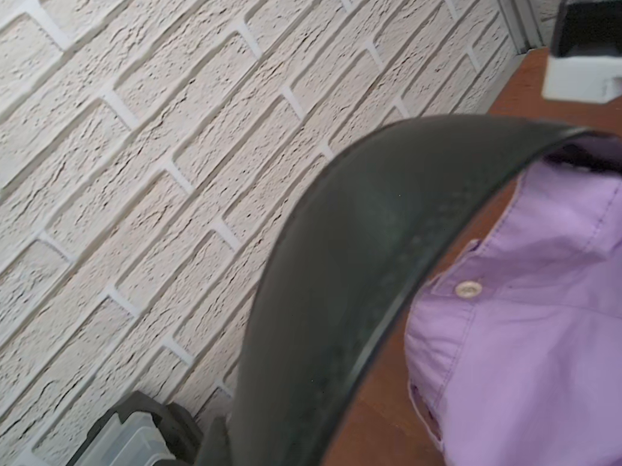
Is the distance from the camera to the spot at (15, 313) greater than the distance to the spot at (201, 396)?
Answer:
No
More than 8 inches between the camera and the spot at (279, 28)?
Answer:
Yes
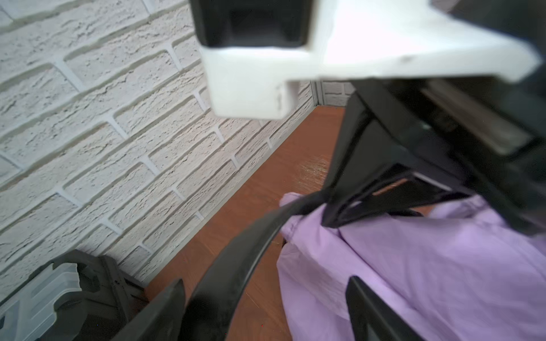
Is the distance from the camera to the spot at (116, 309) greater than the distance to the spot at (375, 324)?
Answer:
Yes
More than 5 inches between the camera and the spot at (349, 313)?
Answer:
No
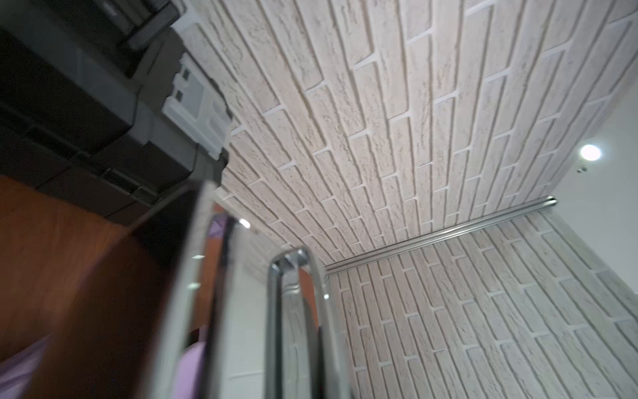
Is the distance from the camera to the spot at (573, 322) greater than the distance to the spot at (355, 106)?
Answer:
Yes
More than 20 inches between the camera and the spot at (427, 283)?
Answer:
Yes
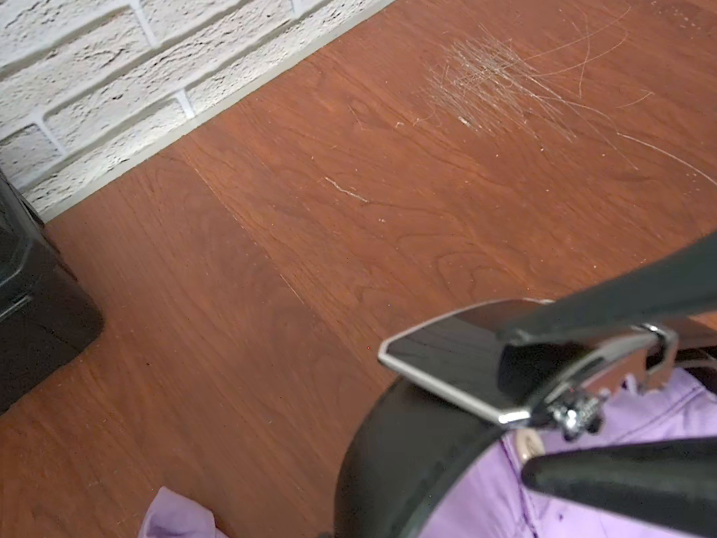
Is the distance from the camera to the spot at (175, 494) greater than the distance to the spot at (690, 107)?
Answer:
No
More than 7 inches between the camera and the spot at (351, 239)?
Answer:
Yes
